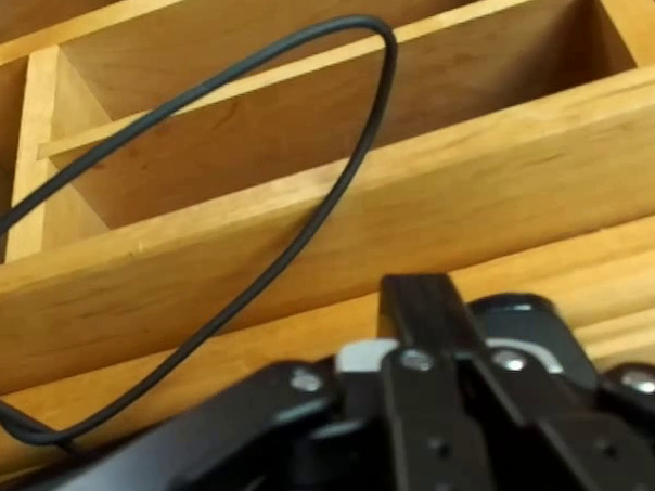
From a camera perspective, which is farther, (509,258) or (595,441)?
(509,258)

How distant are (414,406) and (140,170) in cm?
30.2

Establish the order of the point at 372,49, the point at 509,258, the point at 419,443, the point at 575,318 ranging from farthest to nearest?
the point at 372,49, the point at 509,258, the point at 575,318, the point at 419,443

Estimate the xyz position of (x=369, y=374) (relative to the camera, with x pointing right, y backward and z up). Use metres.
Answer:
(0.007, -0.135, -0.022)

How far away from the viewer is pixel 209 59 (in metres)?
0.445

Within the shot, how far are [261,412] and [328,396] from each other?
0.012 metres

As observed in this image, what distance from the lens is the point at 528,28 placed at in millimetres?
359

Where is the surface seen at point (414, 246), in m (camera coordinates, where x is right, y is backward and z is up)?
(0.027, -0.249, 0.000)

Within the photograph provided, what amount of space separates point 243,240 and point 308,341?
1.44 inches

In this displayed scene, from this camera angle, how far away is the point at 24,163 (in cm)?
37.2

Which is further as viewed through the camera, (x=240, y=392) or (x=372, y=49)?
(x=372, y=49)

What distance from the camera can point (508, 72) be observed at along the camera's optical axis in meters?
0.377

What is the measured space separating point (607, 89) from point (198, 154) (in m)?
0.209

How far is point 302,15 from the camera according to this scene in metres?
0.434

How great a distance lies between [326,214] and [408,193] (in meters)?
0.025

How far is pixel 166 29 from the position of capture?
42.4 centimetres

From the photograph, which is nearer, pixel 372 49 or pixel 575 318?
pixel 575 318

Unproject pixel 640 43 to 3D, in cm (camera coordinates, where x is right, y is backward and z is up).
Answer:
(12.1, -32.1, 7.9)

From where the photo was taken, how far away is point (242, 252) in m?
0.243

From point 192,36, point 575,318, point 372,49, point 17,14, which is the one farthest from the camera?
point 17,14

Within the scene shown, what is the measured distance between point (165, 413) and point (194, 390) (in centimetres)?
1.2

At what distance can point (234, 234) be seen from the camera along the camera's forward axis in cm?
24.0

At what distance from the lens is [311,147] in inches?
15.49
